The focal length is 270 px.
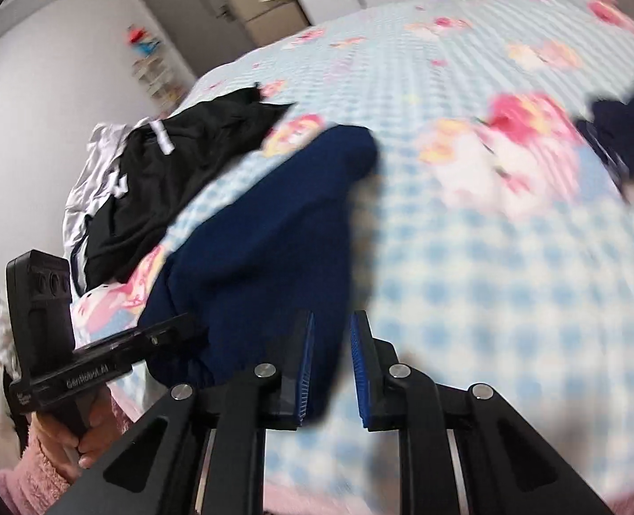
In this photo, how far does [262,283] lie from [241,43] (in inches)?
112.27

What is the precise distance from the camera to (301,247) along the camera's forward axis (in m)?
0.19

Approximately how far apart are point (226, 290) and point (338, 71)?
534 millimetres

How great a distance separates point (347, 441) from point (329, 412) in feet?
0.08

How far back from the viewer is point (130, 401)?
0.23 m

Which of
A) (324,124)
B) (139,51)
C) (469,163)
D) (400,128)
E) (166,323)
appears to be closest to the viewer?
(166,323)

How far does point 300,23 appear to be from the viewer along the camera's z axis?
1476 mm

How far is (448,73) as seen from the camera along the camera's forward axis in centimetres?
32.0

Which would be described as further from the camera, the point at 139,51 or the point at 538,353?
the point at 139,51

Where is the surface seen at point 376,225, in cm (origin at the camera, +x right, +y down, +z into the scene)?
(4.8, -2.5, 21.6)

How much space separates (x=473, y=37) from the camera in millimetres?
371

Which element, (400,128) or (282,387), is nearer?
(282,387)

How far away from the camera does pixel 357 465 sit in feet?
0.42

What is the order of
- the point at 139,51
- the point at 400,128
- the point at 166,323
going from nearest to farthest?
the point at 166,323 → the point at 400,128 → the point at 139,51

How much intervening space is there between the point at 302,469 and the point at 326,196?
19.8cm

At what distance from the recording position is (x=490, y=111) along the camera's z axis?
0.23 meters

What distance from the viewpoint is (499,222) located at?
0.16m

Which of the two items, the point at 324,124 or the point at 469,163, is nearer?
the point at 469,163

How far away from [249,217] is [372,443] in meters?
0.19

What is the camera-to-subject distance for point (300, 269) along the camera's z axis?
18.8 centimetres

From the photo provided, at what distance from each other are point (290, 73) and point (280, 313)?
0.71 metres

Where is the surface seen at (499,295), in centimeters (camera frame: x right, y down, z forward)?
(10.9, 2.4, 13.6)

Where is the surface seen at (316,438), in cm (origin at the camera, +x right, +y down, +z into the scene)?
(-0.1, 11.6, 14.7)
